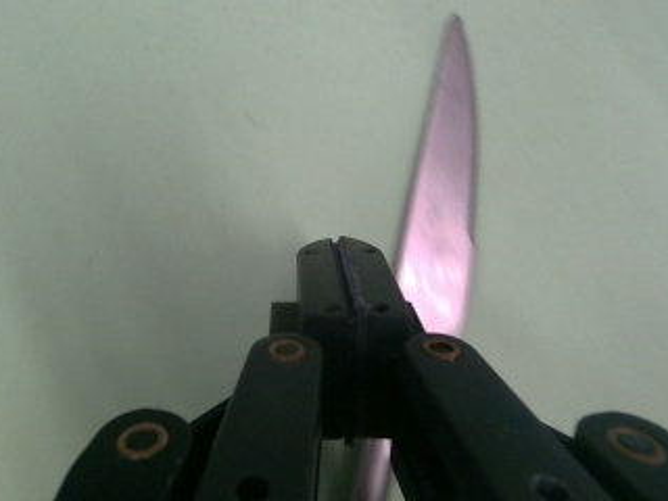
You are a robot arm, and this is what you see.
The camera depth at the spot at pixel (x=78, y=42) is 14.8 centimetres.
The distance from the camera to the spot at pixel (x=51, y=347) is 13.1 centimetres.
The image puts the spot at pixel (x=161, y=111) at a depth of 14.3 centimetres.
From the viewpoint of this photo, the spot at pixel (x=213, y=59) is 14.6 centimetres away.
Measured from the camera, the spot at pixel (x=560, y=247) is 13.5 centimetres away.
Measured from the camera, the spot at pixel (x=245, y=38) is 14.7 centimetres away.
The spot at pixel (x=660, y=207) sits 13.5 centimetres from the camera.
